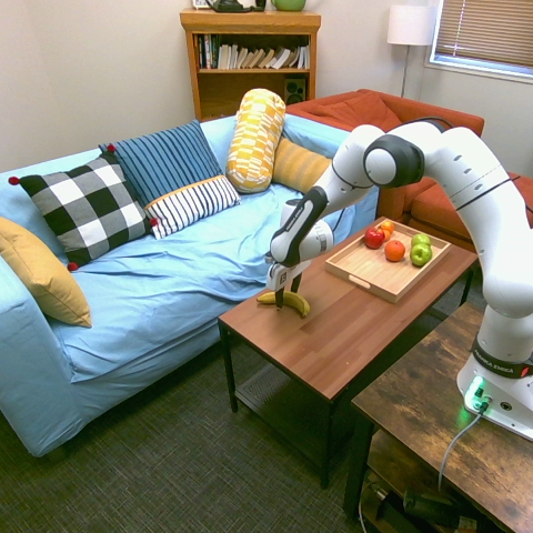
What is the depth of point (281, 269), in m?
1.245
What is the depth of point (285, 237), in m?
1.098
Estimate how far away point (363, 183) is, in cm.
97.0
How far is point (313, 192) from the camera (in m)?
1.013
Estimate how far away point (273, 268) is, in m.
1.233
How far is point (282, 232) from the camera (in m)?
1.107
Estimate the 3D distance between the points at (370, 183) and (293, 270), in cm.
43.0
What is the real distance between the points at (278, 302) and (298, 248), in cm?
31.4
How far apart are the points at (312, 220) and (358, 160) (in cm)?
18.0
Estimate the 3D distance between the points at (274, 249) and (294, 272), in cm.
21.1
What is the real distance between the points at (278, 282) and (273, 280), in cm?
1.7
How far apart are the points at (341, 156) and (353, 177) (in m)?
0.057
